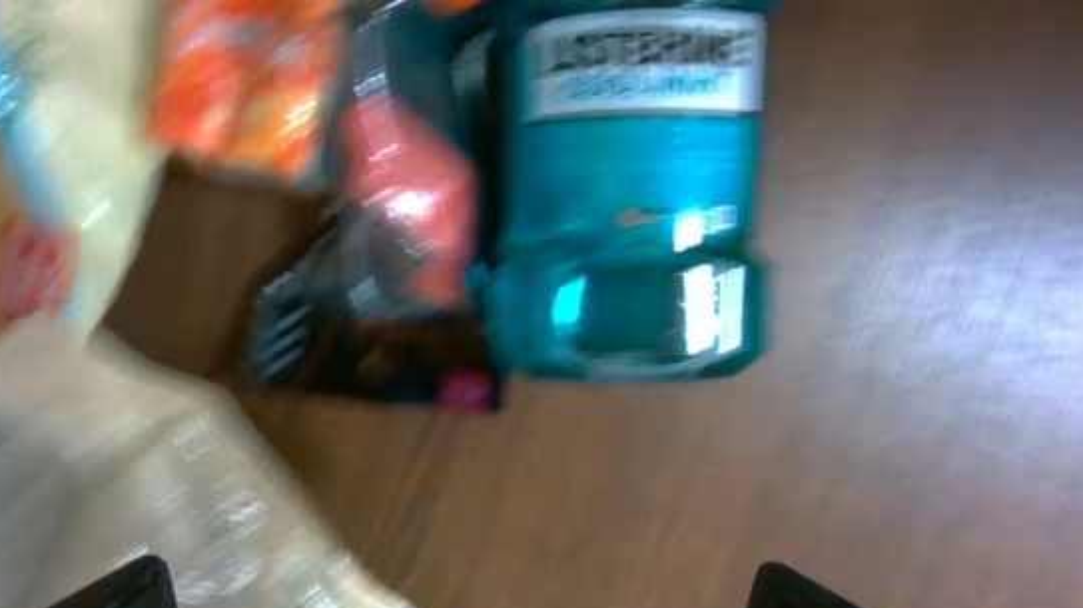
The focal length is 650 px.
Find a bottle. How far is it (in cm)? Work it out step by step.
Location: (627, 282)
Endpoints: (506, 186), (753, 192)
Size in pixels = sqrt((753 - 506)^2 + (192 - 186)^2) = 247 px
True size: about 6.9 cm
Depth = focal length * true size / size in pixels = 650 * 6.9 / 247 = 18.2 cm
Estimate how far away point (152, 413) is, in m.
0.20
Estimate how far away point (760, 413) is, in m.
0.21
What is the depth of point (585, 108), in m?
0.17
